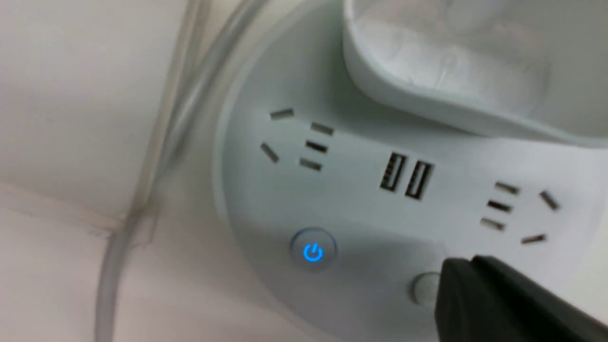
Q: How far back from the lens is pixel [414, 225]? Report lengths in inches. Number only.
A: 5.6
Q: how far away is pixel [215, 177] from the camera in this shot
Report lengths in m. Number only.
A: 0.148
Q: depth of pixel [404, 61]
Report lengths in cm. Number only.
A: 13.6
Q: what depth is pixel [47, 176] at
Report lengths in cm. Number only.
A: 14.0
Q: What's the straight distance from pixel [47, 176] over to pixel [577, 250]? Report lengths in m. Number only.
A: 0.174
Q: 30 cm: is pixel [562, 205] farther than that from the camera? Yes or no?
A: no
